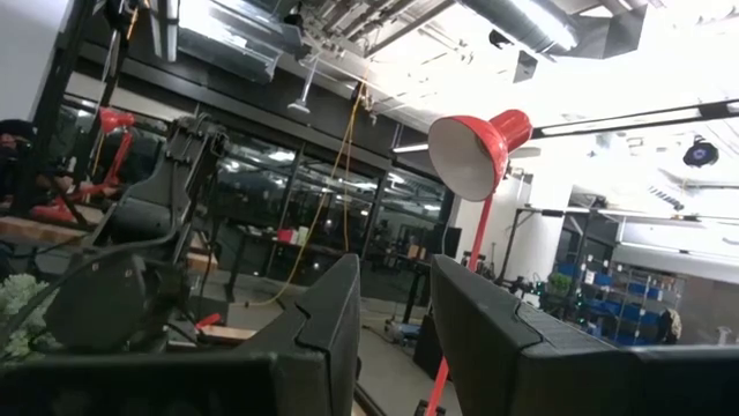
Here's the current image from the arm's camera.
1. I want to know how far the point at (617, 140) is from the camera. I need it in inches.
around 156.0 inches
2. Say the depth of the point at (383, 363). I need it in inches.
around 136.4 inches
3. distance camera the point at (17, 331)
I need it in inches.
around 15.7 inches
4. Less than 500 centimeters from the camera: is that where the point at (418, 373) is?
yep
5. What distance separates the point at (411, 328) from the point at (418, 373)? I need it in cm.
around 79.3 centimeters
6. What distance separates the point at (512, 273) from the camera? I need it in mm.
around 4722 millimeters
